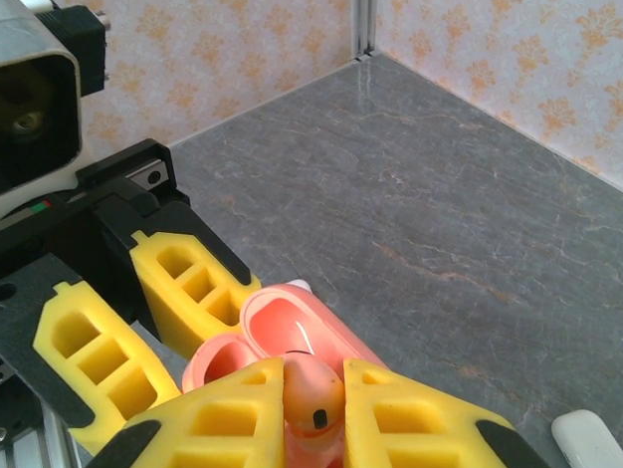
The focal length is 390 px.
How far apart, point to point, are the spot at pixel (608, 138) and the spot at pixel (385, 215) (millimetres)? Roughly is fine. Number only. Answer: 322
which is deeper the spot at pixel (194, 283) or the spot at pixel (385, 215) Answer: spot at pixel (385, 215)
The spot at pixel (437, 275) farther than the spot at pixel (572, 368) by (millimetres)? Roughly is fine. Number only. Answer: 79
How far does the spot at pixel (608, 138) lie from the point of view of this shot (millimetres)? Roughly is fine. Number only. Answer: 519
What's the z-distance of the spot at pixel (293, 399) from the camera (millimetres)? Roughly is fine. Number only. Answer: 82
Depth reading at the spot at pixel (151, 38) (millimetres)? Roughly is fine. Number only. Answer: 612
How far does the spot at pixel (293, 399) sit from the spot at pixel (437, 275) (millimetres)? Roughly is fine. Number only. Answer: 408
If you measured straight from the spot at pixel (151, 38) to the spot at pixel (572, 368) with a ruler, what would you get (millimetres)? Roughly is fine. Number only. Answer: 716
